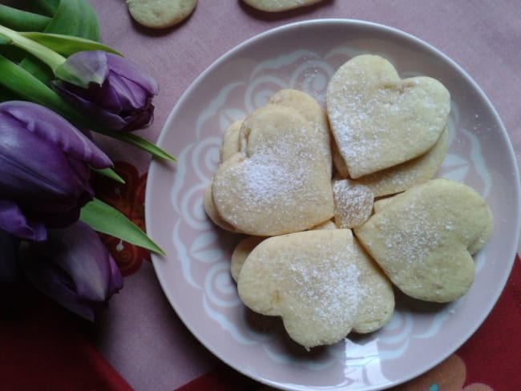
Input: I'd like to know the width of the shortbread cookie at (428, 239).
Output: 62 mm
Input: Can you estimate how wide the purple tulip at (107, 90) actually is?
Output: 33 mm
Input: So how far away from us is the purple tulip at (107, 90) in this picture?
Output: 403 mm
